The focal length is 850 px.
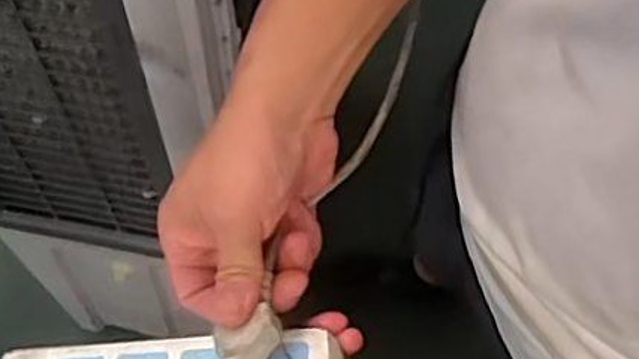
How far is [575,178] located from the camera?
36.2 centimetres

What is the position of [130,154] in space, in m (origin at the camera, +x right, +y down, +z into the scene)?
(-0.179, -0.024, 0.796)

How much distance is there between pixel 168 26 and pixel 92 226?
0.432 metres

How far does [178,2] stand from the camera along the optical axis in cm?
57.4

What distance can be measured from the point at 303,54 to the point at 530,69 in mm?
118

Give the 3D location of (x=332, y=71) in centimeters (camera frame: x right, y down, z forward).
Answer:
(0.7, -5.8, 46.0)

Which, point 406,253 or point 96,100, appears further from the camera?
point 406,253

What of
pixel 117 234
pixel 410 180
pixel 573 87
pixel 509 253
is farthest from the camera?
pixel 410 180

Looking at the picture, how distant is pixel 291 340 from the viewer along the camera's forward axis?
18.01 inches

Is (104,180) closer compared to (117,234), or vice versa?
(104,180)

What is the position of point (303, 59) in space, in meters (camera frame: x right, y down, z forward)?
(-0.009, -0.062, 0.443)

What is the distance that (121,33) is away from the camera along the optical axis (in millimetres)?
602

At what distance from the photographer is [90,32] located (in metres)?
0.646

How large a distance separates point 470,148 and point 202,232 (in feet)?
0.484

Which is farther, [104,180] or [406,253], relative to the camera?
[406,253]

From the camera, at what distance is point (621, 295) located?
0.359m

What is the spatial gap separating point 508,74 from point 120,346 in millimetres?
268

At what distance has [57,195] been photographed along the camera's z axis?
913mm

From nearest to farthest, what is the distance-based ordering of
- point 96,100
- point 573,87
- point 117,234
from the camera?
point 573,87
point 96,100
point 117,234

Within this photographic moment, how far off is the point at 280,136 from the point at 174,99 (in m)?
0.243

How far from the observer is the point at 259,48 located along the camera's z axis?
17.38 inches

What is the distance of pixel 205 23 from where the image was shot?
615mm

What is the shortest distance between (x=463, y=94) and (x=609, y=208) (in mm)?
135
